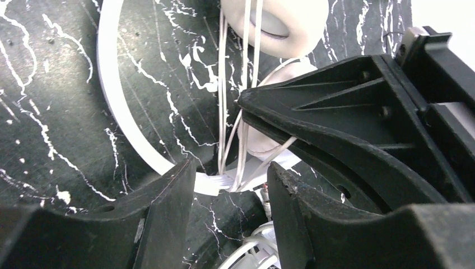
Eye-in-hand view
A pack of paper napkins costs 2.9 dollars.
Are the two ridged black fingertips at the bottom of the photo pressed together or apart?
Slightly apart

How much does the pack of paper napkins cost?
2.9 dollars

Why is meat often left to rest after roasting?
Resting helps the meat hold on to its juices when it is sliced.

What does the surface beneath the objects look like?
It is a dark, marble-like surface with white veins and speckles.

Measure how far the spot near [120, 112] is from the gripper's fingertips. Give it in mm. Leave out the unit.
77

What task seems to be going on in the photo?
Handling thin, pale, cord-like strands

